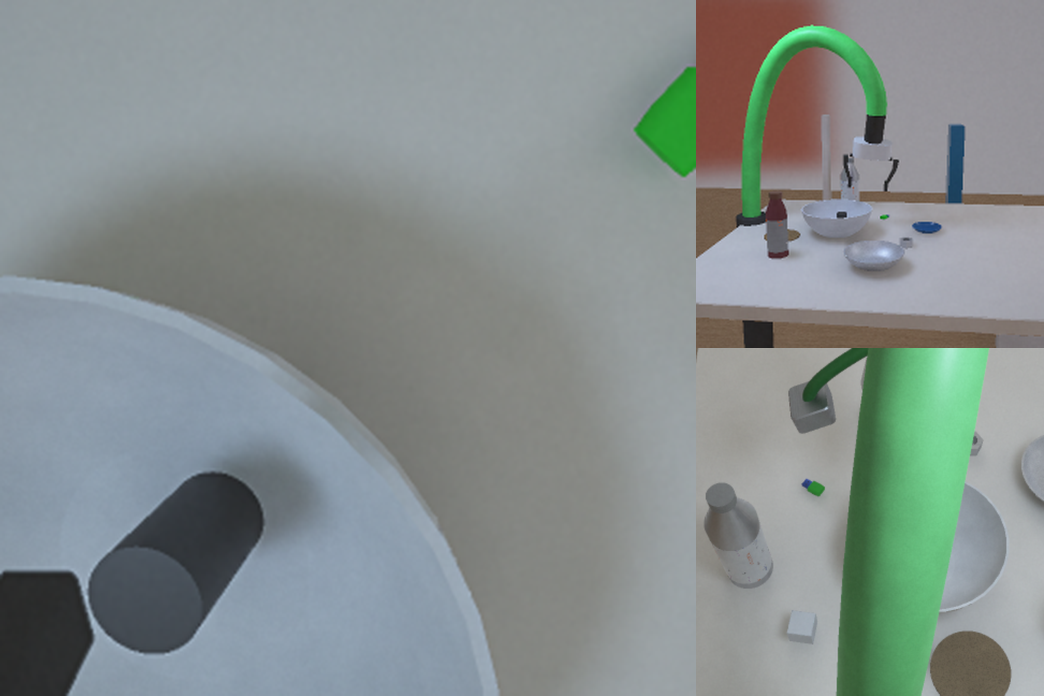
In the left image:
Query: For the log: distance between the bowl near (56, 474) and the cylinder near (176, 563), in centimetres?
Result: ~7.2 cm.
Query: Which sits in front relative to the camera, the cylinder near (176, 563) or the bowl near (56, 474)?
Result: The cylinder.
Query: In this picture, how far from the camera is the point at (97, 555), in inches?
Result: ~9.4 in.
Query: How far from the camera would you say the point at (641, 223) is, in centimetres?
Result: ~19.0 cm.
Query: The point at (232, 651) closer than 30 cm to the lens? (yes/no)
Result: Yes.
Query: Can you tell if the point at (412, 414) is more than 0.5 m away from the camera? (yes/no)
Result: No.
